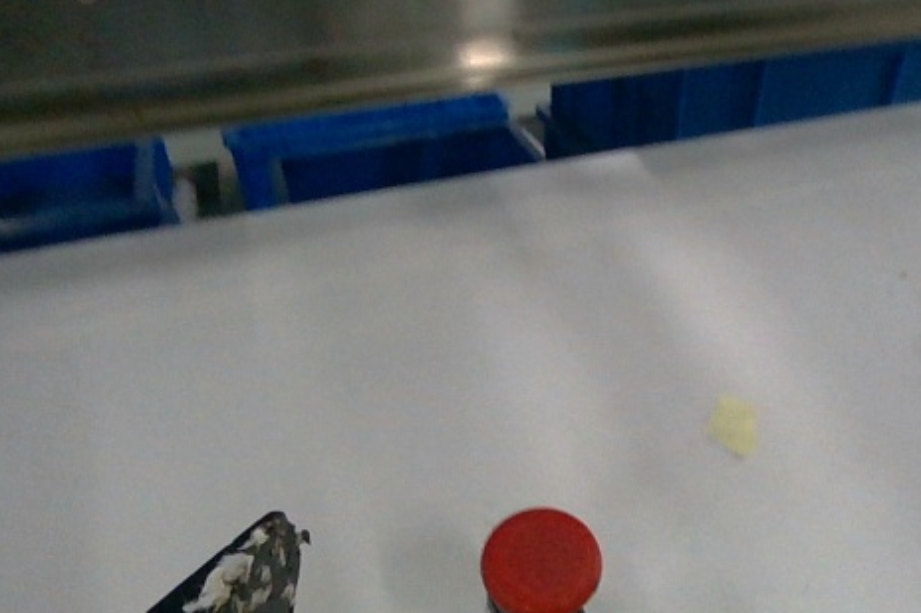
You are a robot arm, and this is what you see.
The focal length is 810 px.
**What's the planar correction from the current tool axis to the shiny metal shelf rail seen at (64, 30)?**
22.6 cm left and 1.6 cm up in the tool frame.

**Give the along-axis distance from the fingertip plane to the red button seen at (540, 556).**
10.8 cm forward.

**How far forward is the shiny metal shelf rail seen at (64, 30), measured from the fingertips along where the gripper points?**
About 29.8 cm, forward only.

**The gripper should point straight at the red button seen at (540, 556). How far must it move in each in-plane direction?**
1.6 cm left and 11.0 cm down to line up with the red button seen at (540, 556).

